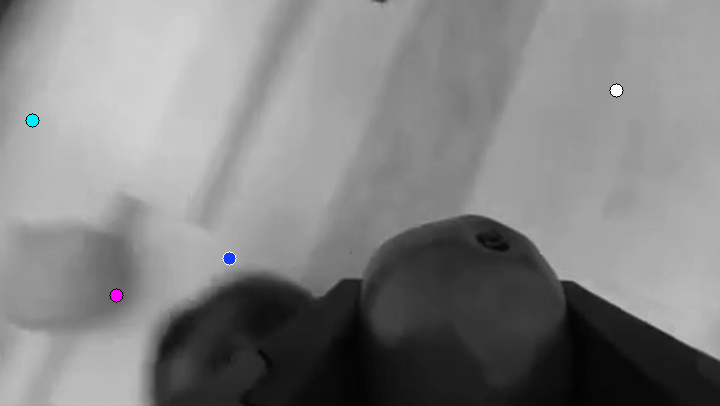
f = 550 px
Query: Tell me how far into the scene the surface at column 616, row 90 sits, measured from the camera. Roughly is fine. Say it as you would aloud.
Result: One hundred eighty-four millimetres.
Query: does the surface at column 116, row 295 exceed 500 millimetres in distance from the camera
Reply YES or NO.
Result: NO.
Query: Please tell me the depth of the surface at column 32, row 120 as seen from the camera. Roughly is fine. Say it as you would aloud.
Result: Two hundred forty-eight millimetres.
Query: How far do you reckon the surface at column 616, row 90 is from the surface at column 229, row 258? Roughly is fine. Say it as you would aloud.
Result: One hundred fifty-one millimetres.
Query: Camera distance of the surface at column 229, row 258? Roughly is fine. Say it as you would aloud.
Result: Two hundred six millimetres.
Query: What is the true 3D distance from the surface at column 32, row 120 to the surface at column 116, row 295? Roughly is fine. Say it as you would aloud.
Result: Ninety-six millimetres.
